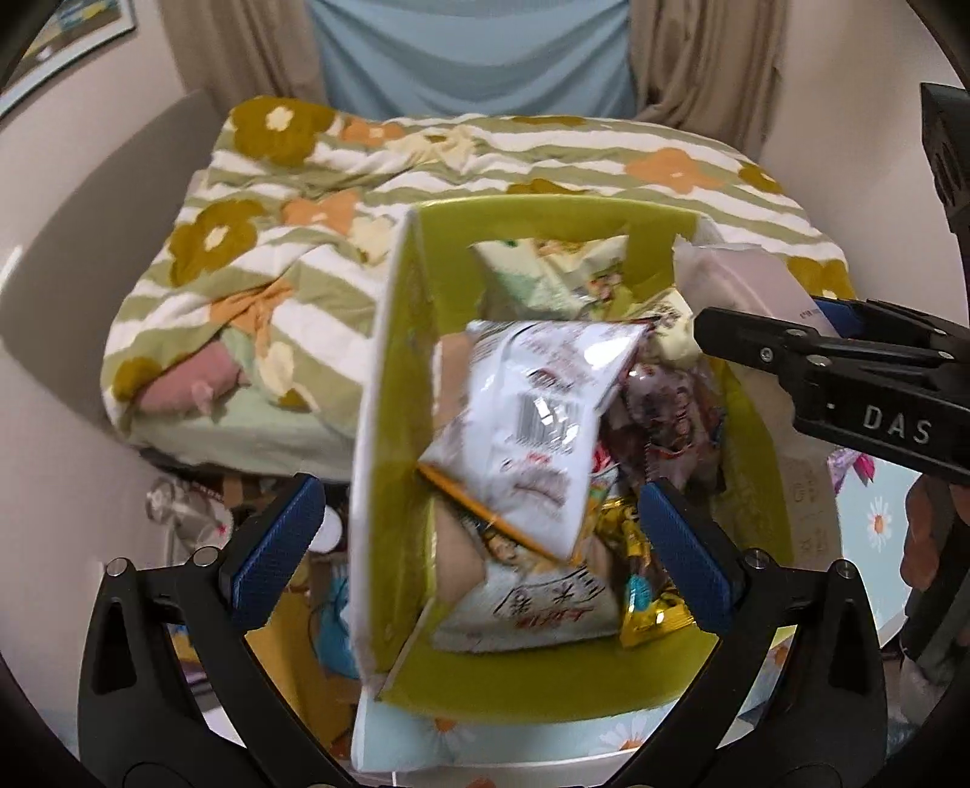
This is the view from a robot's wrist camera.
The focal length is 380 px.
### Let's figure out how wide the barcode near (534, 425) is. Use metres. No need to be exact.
0.03 meters

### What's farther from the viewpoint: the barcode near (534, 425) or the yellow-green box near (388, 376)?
the yellow-green box

